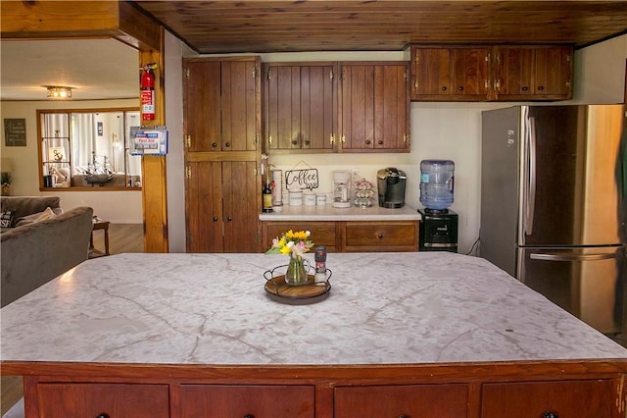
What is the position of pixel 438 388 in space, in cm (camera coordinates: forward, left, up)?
(136, -33, -47)

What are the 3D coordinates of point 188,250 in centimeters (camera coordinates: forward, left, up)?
(415, 101, -34)

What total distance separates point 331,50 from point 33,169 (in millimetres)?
7879

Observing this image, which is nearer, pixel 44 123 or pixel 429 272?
pixel 429 272

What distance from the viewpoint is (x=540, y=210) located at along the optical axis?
11.9ft

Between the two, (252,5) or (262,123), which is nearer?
(252,5)

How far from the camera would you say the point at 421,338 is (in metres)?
1.47

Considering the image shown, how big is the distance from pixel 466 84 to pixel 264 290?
293 cm

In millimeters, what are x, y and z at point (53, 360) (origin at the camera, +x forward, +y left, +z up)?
(1345, 682, -397)

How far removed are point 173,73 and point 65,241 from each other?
6.24 ft

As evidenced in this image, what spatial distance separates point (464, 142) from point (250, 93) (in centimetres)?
192

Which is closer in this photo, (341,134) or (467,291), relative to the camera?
(467,291)

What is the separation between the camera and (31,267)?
4.04 m

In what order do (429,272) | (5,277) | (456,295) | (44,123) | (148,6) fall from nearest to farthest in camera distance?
(456,295) < (429,272) < (148,6) < (5,277) < (44,123)

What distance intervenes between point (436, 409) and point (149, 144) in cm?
270

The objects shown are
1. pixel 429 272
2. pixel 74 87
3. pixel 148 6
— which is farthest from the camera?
pixel 74 87

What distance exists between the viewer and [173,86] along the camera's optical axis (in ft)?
12.5

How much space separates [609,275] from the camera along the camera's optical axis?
3.69 metres

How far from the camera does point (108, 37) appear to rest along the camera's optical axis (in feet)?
9.70

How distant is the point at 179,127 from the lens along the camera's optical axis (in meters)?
3.98

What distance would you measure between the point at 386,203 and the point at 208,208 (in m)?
1.49

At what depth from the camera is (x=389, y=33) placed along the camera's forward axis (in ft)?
12.4

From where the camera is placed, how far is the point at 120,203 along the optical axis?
992cm
